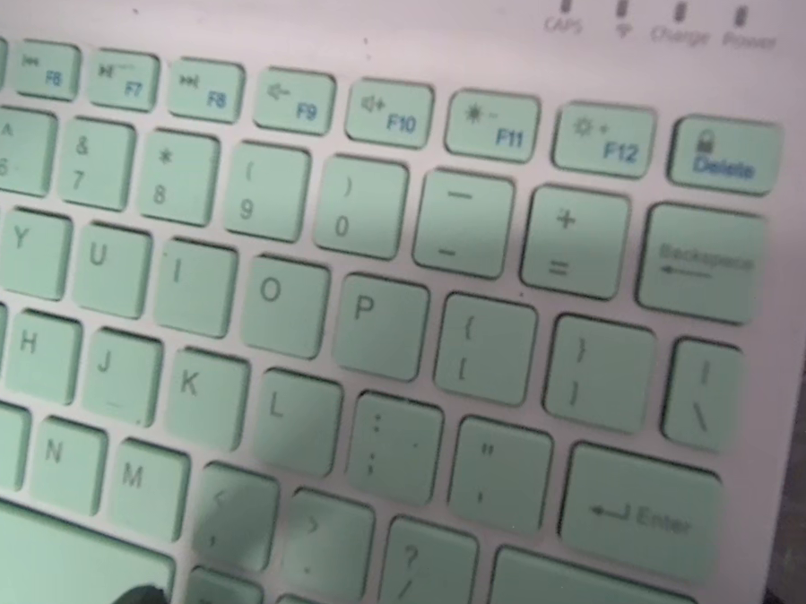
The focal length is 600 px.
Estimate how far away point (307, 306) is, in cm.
10.3
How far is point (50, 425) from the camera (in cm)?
11.3
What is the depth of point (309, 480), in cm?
10.3
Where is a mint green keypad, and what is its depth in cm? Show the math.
Position in the image: (363, 190)
Endpoints: (318, 201), (403, 213)
Apparent size = √((403 - 318)² + (213 - 201)²) = 86 px
Actual size ≈ 1.5 cm
Depth = focal length · actual size / apparent size = 600 · 1.5 / 86 = 10.5 cm
